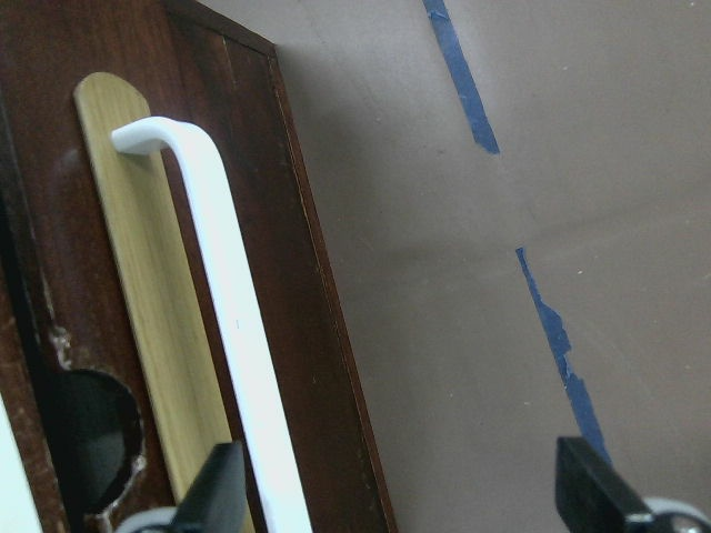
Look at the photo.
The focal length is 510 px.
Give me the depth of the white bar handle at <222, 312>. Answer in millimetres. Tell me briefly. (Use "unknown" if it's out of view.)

The depth is 155 millimeters.

